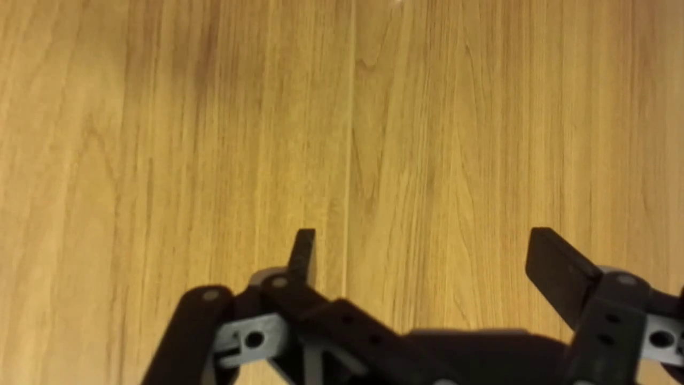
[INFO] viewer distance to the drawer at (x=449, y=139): 0.281 m
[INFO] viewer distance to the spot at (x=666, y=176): 0.417 m
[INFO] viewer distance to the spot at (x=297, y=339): 0.102 m
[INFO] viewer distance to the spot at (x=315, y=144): 0.233 m
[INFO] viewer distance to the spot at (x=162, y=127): 0.195 m
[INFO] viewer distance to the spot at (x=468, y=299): 0.286 m
